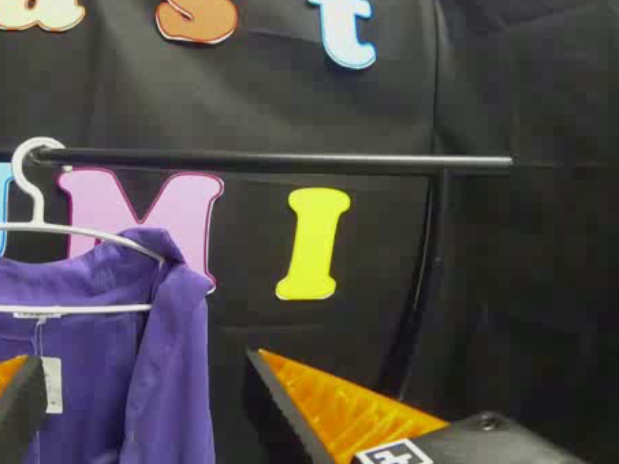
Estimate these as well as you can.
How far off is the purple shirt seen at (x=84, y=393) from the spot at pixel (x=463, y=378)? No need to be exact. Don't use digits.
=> Nine hundred eighty millimetres
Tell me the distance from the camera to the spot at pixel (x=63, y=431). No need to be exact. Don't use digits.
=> Four hundred thirty millimetres
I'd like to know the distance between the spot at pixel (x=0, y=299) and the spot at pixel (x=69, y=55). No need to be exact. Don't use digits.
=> Six hundred seventy-five millimetres
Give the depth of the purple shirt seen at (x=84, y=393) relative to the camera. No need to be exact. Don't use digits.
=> Four hundred twenty-nine millimetres
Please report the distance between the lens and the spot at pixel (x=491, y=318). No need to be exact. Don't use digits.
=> One thousand sixty-six millimetres
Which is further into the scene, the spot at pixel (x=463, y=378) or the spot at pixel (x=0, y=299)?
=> The spot at pixel (x=463, y=378)
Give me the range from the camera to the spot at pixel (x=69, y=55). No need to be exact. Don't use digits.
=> Seven hundred forty-five millimetres
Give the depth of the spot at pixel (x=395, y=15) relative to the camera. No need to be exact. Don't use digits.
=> One thousand ninety-three millimetres
